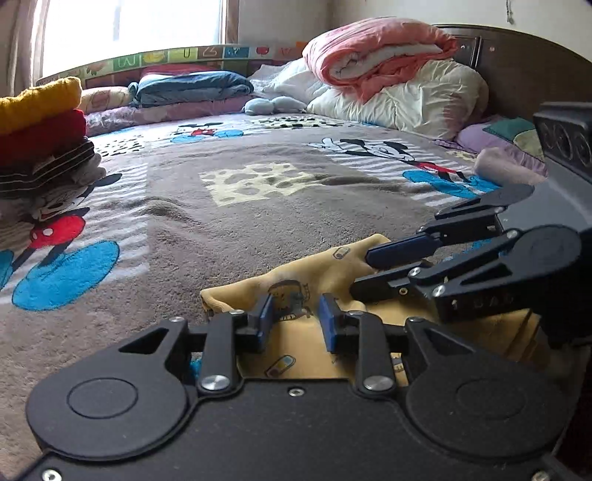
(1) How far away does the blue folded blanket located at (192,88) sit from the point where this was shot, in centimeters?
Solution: 102.8 cm
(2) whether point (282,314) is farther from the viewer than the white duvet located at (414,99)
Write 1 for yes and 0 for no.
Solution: 0
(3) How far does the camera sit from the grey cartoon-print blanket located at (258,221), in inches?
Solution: 9.6 in
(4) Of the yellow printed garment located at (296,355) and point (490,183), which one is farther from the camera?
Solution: Point (490,183)
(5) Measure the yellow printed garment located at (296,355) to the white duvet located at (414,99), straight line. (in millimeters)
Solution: 852 mm
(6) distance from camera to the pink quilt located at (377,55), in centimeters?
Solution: 79.2 cm
